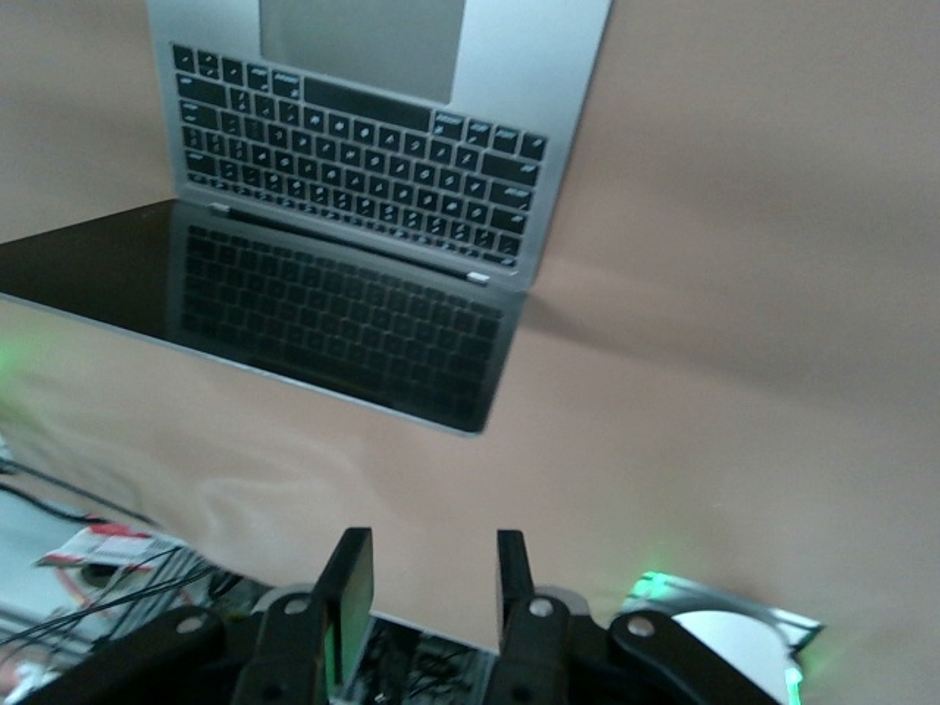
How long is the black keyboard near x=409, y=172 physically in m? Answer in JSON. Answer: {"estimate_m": 0.269}
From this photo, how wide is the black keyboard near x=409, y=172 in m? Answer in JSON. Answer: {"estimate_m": 0.100}
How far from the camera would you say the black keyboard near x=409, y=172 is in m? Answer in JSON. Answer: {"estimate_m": 0.409}
